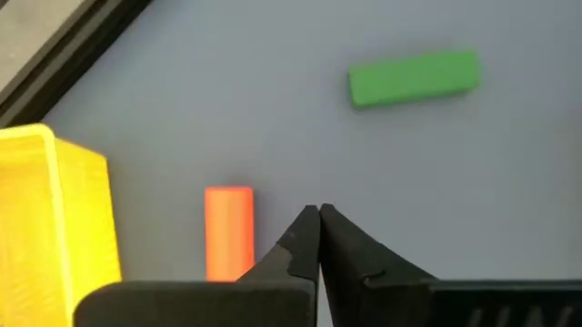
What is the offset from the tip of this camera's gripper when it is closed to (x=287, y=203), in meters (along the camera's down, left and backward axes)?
(0.007, 0.014, -0.092)

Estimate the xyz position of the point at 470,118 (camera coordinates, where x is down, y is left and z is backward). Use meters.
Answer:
(-0.031, -0.113, -0.187)

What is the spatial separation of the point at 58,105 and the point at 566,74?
34.5 cm

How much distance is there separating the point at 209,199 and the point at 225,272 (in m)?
0.045

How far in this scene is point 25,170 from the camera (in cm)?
21.3

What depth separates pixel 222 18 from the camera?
0.202m

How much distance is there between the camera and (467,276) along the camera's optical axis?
7.49 inches

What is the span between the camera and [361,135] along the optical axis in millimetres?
195

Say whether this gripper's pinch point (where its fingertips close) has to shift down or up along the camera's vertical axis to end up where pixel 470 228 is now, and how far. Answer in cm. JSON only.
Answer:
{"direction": "down", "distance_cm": 2.1}

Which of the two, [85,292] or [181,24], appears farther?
[181,24]

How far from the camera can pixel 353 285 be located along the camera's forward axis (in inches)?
2.53

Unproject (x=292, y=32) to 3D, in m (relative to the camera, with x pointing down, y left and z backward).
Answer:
(-0.090, 0.001, -0.197)

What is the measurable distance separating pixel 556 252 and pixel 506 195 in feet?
0.154

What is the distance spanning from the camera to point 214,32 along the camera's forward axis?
0.666ft

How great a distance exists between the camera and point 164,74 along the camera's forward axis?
208 mm

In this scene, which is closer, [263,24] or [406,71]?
[406,71]

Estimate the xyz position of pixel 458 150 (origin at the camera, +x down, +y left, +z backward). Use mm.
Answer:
(-10, -106, -188)

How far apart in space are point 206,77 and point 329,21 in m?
0.092

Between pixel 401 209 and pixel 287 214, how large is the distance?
7.6cm

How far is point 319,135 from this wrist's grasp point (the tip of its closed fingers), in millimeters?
97

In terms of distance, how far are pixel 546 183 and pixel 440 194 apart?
0.064 m

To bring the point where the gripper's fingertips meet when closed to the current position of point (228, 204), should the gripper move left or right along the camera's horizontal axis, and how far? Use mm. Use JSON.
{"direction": "left", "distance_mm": 49}

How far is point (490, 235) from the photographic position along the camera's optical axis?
0.617ft

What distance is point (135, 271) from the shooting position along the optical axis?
0.215m
